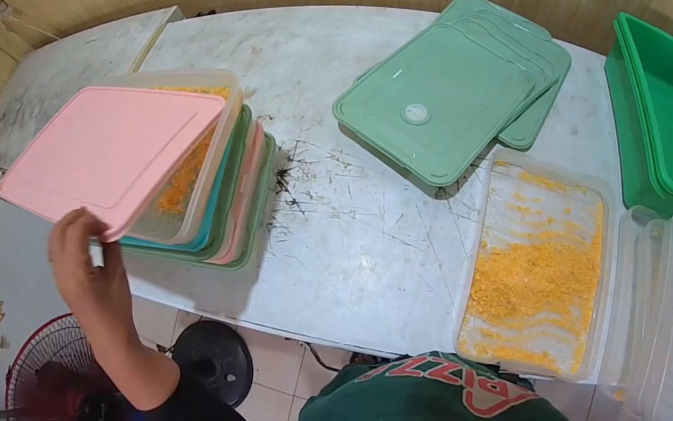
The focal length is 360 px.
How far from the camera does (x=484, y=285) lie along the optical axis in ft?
1.461

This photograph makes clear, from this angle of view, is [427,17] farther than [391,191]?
Yes

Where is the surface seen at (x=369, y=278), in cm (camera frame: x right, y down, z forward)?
(4.5, 9.5, 49.2)

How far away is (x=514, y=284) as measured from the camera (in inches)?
16.93

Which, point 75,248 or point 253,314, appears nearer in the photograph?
point 75,248

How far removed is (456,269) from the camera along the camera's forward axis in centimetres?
47.6

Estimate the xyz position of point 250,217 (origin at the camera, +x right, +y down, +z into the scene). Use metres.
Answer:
(-0.121, 0.008, 0.495)

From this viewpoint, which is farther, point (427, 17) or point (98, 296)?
point (427, 17)

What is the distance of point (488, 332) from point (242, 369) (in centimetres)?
110.8

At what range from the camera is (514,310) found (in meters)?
0.429

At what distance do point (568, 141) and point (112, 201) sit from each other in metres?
0.645

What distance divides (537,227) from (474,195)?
10.8 cm

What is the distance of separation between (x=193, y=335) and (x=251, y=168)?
3.782 feet

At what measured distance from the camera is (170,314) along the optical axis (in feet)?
4.724

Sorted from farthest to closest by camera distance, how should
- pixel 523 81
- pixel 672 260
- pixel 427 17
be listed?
pixel 427 17
pixel 523 81
pixel 672 260

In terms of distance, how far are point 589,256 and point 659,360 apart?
20.1 centimetres

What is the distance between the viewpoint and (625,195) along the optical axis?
455mm

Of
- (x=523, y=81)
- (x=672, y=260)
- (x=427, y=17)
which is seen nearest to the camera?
(x=672, y=260)

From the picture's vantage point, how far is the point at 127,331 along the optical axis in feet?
0.813

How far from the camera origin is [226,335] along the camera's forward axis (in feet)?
4.375

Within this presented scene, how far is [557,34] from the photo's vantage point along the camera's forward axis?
2.282ft

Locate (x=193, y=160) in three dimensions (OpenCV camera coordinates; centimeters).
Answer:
(-16.7, -6.1, 39.1)

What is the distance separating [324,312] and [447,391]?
0.278m
